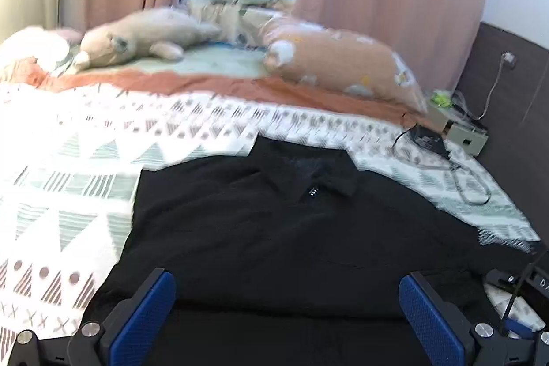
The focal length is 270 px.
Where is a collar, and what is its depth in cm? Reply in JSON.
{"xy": [291, 167], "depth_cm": 42.7}
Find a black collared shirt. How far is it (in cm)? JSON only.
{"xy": [287, 354], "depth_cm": 20.9}
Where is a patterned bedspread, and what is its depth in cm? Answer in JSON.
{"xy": [69, 157], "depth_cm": 34.2}
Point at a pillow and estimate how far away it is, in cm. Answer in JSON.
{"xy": [306, 53], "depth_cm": 79.0}
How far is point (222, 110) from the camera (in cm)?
55.3
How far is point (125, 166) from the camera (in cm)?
36.5
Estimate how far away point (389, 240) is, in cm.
34.4
